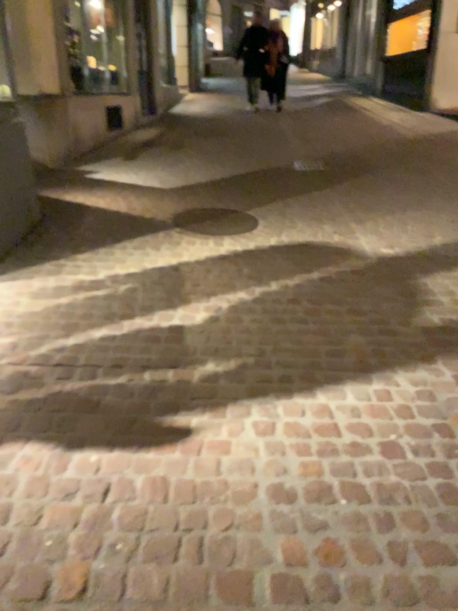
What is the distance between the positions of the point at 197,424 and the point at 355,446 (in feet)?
1.92

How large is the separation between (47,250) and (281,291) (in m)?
1.67

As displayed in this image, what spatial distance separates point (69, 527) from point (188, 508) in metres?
0.36

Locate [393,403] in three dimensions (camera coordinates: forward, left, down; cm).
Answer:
(208, -67, 43)

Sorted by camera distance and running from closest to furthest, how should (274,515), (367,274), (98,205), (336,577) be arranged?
(336,577) < (274,515) < (367,274) < (98,205)

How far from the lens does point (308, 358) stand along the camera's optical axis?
237cm

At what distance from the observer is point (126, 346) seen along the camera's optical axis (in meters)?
2.44

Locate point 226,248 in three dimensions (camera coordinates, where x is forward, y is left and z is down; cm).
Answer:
(362, 1, -36)

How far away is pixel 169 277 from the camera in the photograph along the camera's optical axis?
315 centimetres

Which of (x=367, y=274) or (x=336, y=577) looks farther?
(x=367, y=274)

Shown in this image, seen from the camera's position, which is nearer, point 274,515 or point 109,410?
point 274,515

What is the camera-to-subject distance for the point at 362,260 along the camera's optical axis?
3.47 meters

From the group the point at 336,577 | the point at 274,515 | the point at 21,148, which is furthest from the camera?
the point at 21,148

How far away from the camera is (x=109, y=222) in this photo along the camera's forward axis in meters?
4.12

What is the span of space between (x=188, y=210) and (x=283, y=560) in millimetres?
3269

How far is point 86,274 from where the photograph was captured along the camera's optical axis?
3.13 metres

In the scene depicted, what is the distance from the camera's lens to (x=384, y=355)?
2.40 meters

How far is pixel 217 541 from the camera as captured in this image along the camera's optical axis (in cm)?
150

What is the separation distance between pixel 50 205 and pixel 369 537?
3775 mm

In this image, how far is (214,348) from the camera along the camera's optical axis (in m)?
2.44

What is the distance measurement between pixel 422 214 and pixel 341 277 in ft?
4.89

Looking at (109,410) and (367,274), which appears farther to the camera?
(367,274)

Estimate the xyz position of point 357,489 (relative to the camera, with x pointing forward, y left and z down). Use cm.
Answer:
(167, -42, 62)
